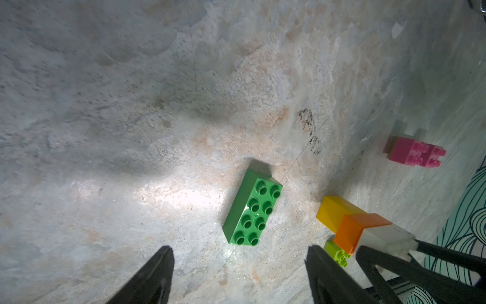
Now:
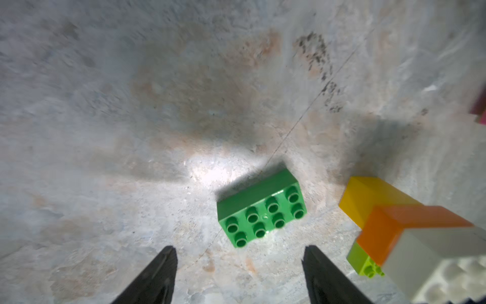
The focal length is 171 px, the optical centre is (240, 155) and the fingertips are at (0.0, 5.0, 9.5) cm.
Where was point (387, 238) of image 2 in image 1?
[354, 235]
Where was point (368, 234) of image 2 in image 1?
[342, 234]
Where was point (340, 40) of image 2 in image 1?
[320, 112]
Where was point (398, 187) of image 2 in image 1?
[350, 201]
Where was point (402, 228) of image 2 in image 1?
[363, 228]
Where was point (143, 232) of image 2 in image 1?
[177, 255]
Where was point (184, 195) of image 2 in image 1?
[214, 220]
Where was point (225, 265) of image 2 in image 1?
[236, 277]
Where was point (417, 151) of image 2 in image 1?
[359, 176]
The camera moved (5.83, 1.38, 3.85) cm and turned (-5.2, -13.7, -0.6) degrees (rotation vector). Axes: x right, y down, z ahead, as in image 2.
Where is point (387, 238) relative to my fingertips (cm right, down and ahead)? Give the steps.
Match in image 1: (354, 235)
Lens distortion: small
Corrected for the turn = (354, 235) rotated by (5.2, 13.7, 0.6) degrees = (417, 234)
Shift in x = 417 − 387 = 30 px
Pixels from centre = 417 − 240 = 177 px
Depth = (focal length × move right − pixels from centre × move ahead) ÷ shift = (171 × 5.83 − 177 × 3.85) ÷ 30 = (996.93 − 681.45) ÷ 30 = 315.48 ÷ 30 = 10.5 cm
Right of the camera ≈ 9.1 cm
Down from the camera ≈ 4.8 cm
From the fingertips = (right, down, depth) − fingertips = (9.1, 4.8, 10.5) − (0.0, 5.0, 9.5) = (9.1, -0.2, 1.0) cm
Would the fingertips close on that exact spot? no
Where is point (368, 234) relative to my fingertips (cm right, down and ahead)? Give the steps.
Match in image 1: (342, 234)
Lens distortion: small
Corrected for the turn = (342, 234) rotated by (5.2, 13.7, 0.6) degrees = (401, 231)
Shift in x = 401 − 368 = 33 px
Pixels from centre = 401 − 240 = 161 px
Depth = (focal length × move right − pixels from centre × move ahead) ÷ shift = (171 × 5.83 − 161 × 3.85) ÷ 33 = (996.93 − 619.85) ÷ 33 = 377.08 ÷ 33 = 11.4 cm
Right of the camera ≈ 8.7 cm
Down from the camera ≈ 4.9 cm
From the fingertips = (right, down, depth) − fingertips = (8.7, 4.9, 11.4) − (0.0, 5.0, 9.5) = (8.7, -0.1, 1.9) cm
Would the fingertips close on that exact spot? no
